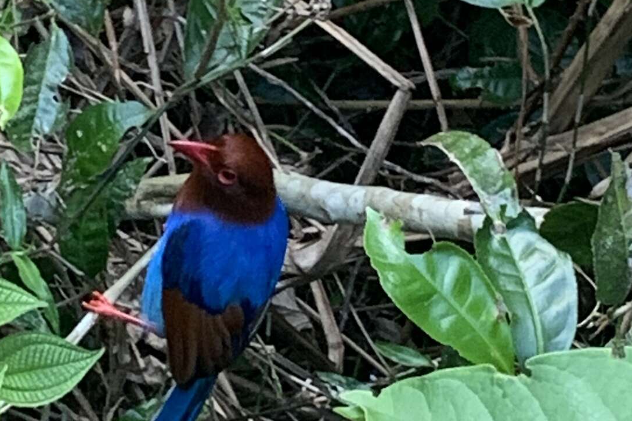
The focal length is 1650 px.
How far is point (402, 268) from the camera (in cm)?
94.2
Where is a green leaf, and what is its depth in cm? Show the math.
Location: (441, 293)
Endpoints: (367, 224), (513, 359)
Apparent size = sqrt((513 - 367)**2 + (359 - 224)**2) = 199 px
True size ~ 11.3 cm
Depth = focal length * true size / apparent size = 1650 * 11.3 / 199 = 93.7 cm
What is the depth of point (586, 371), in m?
0.829
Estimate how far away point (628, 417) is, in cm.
82.2
